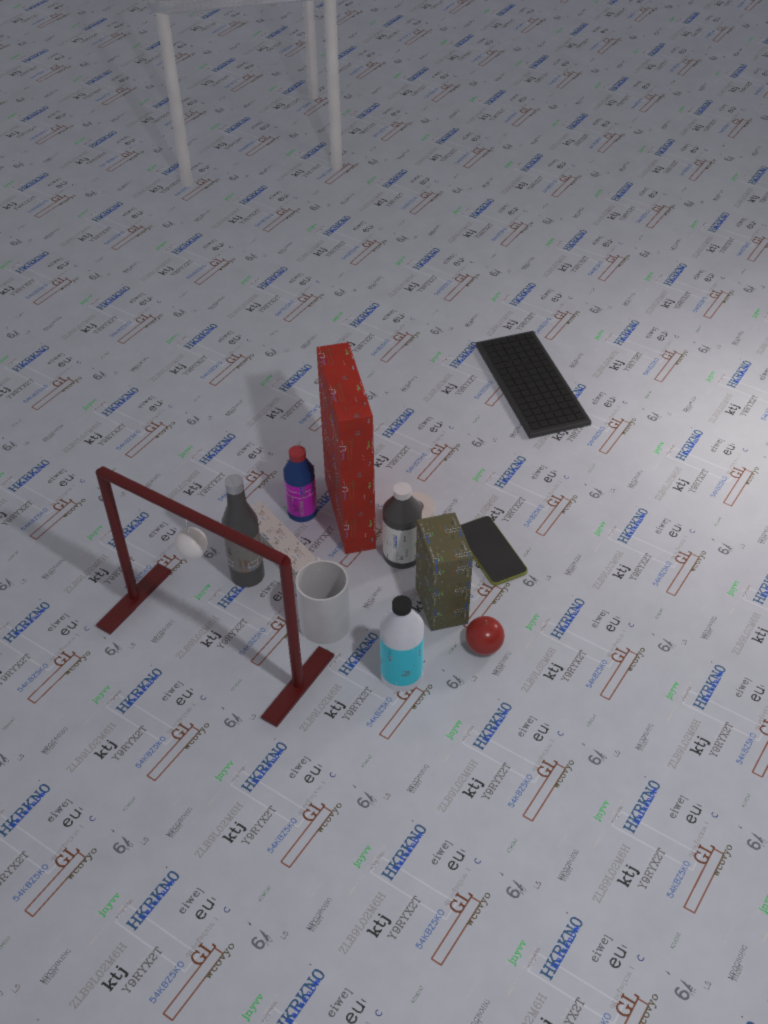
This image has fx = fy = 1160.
Report the depth value at the keyboard located at <532, 384>.
=> about 2.33 meters
Find the distance between the mug located at <323, 613> and the camera.
=> about 1.85 meters
The spot at pixel <127, 106> or the box located at <443, 571>: which one is nearer the camera?
=> the box located at <443, 571>
Depth of the spot at pixel <345, 345> from the viewer?
=> about 1.94 meters
camera to the spot at pixel <253, 612> distance pls
=> about 1.95 meters
Please tell me the depth of the spot at pixel <638, 1005> as seen from the camera.
=> about 1.50 meters
